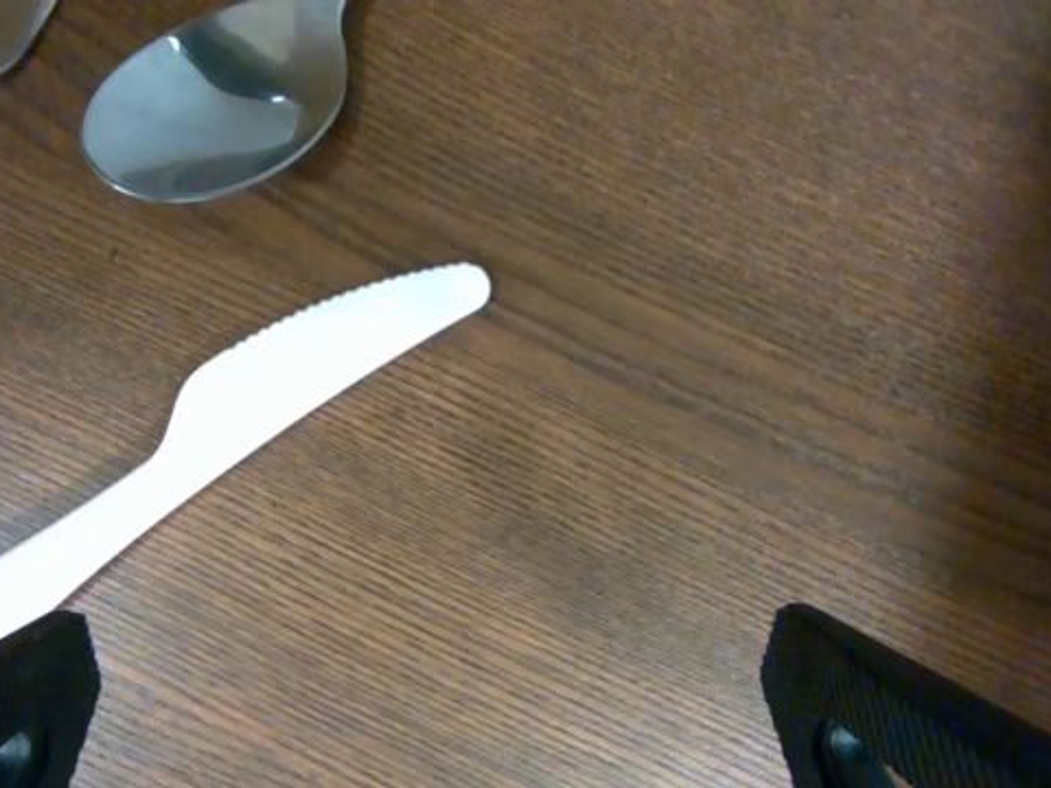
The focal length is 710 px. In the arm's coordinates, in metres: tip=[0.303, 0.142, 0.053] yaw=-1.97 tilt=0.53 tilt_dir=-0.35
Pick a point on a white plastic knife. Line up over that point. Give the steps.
White plastic knife: pixel (294, 364)
Spot straight below the gripper: (438, 567)
Offset right in the picture ≈ -0.033 m
Offset up in the picture ≈ 0.045 m
Picture right, in the arm's axes = (cos(yaw), sin(yaw)) = (cos(-1.97), sin(-1.97)) = (-0.389, -0.921)
Picture up, in the arm's axes = (-sin(yaw), cos(yaw)) = (0.921, -0.389)
Move = offset right × picture right + offset up × picture up = -0.033 × (-0.389, -0.921) + 0.045 × (0.921, -0.389) = (0.054, 0.013) m
Goal = tip + move = (0.303, 0.142) + (0.054, 0.013) = (0.357, 0.155) m
Distance to move = √(0.054² + 0.013²) = 0.056 m
Lined up to begin with (within 0.02 m)? 0.056 ≥ 0.02, so no
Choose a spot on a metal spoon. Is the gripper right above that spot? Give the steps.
Metal spoon: pixel (217, 106)
Spot straight below the gripper: (438, 567)
Offset right in the picture ≈ -0.051 m
Offset up in the picture ≈ 0.103 m
Picture right, in the arm's axes = (cos(yaw), sin(yaw)) = (cos(-1.97), sin(-1.97)) = (-0.389, -0.921)
Picture up, in the arm's axes = (-sin(yaw), cos(yaw)) = (0.921, -0.389)
Move = offset right × picture right + offset up × picture up = -0.051 × (-0.389, -0.921) + 0.103 × (0.921, -0.389) = (0.115, 0.007) m
Goal = tip + move = (0.303, 0.142) + (0.115, 0.007) = (0.418, 0.149) m
Distance to move = √(0.115² + 0.007²) = 0.115 m
Lined up (within 0.02 m)? 0.115 ≥ 0.02, so no
